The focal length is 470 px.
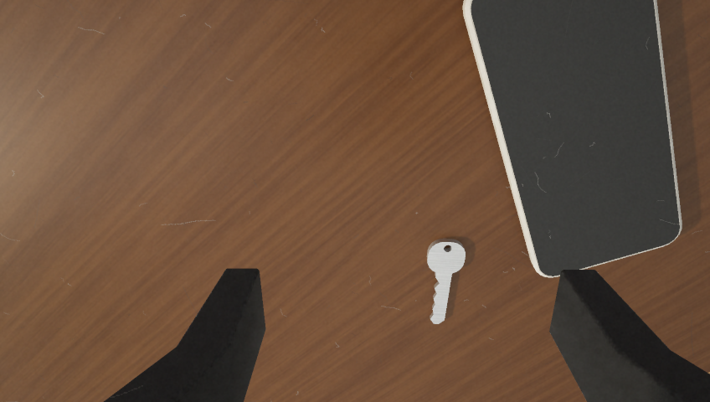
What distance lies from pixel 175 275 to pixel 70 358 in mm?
94

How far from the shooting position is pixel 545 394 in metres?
0.279

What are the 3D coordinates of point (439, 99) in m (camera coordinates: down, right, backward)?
(-0.045, 0.037, -0.206)

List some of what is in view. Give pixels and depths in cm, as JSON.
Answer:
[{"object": "key", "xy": [444, 272], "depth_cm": 24.1}, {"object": "phone", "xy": [580, 125], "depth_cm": 20.1}]

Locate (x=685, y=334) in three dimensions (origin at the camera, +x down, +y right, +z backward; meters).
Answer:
(0.073, 0.180, -0.257)

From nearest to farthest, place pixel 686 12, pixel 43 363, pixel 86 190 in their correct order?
pixel 686 12, pixel 86 190, pixel 43 363

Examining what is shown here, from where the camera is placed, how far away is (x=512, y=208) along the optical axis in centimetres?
22.8

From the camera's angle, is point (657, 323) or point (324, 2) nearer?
point (324, 2)

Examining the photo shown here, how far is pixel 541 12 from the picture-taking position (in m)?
0.183

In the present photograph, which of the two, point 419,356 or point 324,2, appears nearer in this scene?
point 324,2

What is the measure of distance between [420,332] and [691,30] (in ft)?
0.615

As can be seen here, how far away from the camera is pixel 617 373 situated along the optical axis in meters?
0.090

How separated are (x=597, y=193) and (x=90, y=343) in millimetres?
284

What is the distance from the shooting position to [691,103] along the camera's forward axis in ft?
0.669

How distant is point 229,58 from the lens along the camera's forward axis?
0.202 metres

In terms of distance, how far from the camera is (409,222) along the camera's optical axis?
0.764 feet

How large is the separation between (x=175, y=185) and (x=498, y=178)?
155 mm

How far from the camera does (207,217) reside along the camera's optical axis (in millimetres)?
235
